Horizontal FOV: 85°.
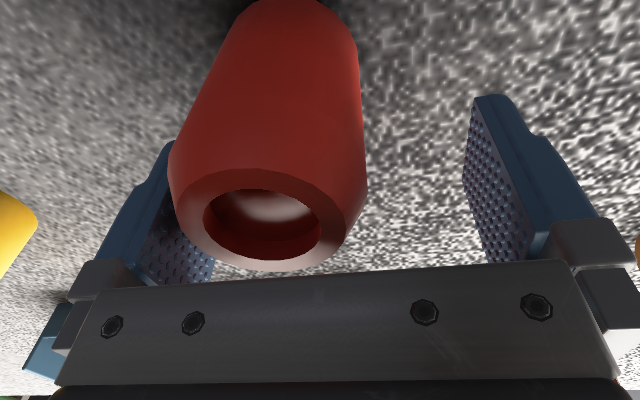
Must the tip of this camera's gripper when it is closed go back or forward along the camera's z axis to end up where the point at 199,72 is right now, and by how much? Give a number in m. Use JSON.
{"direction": "forward", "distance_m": 0.021}

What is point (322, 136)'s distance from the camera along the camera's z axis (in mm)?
82

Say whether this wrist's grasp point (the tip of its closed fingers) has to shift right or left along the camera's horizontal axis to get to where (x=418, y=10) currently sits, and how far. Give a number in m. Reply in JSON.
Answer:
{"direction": "right", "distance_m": 0.032}

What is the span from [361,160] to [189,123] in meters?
0.044

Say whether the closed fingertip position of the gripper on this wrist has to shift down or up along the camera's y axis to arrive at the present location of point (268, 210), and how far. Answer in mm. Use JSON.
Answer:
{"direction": "down", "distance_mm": 18}

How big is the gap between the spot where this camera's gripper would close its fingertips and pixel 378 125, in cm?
4.9

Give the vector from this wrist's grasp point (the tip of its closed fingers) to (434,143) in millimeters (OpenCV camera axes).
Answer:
(53, -13, 45)

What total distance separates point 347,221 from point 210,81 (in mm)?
55

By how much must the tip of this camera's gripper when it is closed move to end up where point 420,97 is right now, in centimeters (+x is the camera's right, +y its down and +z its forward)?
(4.0, -3.1, 2.6)

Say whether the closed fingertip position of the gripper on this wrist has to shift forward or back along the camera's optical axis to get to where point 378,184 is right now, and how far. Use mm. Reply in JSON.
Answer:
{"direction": "forward", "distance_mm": 68}

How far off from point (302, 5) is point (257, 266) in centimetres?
9.0

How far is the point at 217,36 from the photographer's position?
139 millimetres

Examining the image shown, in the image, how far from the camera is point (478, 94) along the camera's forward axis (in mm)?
154

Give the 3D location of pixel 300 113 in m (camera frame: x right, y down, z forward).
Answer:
(-0.004, -0.020, 0.081)

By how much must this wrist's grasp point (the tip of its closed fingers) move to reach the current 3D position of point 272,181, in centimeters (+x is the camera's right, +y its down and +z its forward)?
(-1.5, 1.1, -5.2)

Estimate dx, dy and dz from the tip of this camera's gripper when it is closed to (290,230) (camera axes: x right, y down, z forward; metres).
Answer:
(-0.013, 0.024, -0.028)

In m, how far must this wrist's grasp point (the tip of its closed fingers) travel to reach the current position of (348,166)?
0.045

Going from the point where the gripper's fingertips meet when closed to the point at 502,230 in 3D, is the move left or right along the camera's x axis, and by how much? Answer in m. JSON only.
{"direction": "right", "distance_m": 0.044}

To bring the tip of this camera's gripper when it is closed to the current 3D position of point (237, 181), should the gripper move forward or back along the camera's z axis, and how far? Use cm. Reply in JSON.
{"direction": "back", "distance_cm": 5.2}

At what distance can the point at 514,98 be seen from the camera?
155 millimetres
